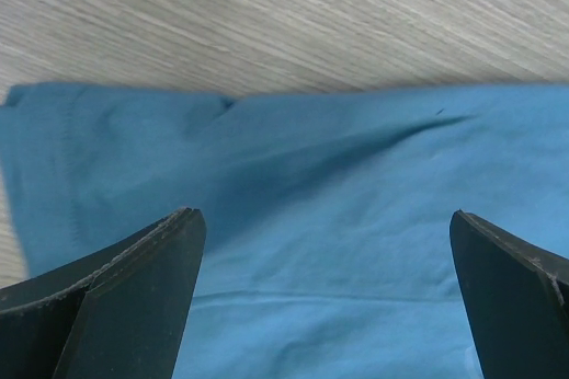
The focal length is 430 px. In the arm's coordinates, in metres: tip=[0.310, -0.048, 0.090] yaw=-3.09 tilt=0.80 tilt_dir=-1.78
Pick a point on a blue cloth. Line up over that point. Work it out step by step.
Blue cloth: pixel (327, 321)
Where the gripper would land: (291, 189)
Gap right in the picture ≈ 0.019 m
Gap up in the picture ≈ -0.072 m
Picture right, in the arm's axes = (cos(yaw), sin(yaw)) = (cos(-3.09), sin(-3.09)) = (-0.999, -0.052)
Picture up, in the arm's axes = (-sin(yaw), cos(yaw)) = (0.052, -0.999)
Move = gap right * picture right + gap up * picture up = 0.019 * (-0.999, -0.052) + (-0.072) * (0.052, -0.999) = (-0.023, 0.071) m
Target = tip + move = (0.310, -0.048) + (-0.023, 0.071) = (0.287, 0.023) m
Length of the move = sqrt((-0.023)^2 + 0.071^2) = 0.075 m
Lined up to begin with (within 0.02 m)? 0.075 >= 0.02, so no
